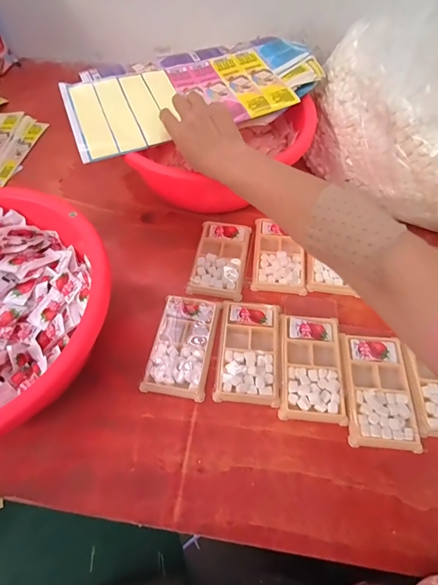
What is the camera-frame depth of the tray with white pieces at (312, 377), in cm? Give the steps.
Edges: (316, 317), (312, 421)
Physical span across the view ≈ 13.1 cm
Span in pixels = sqrt((316 - 312)^2 + (421 - 317)^2) = 104 px
Focal length ≈ 330 px
Depth = focal length * physical span / span in pixels = 330 * 13.1 / 104 = 41.6 cm
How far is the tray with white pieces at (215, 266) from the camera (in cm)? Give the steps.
Edges: (225, 223), (213, 296)
Physical span across the view ≈ 11.4 cm
Span in pixels = sqrt((225 - 213)^2 + (296 - 223)^2) = 74 px
Depth = focal length * physical span / span in pixels = 330 * 11.4 / 74 = 50.8 cm
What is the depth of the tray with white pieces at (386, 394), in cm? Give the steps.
Edges: (377, 337), (386, 448)
Physical span across the view ≈ 13.4 cm
Span in pixels = sqrt((386 - 377)^2 + (448 - 337)^2) = 111 px
Depth = focal length * physical span / span in pixels = 330 * 13.4 / 111 = 39.8 cm
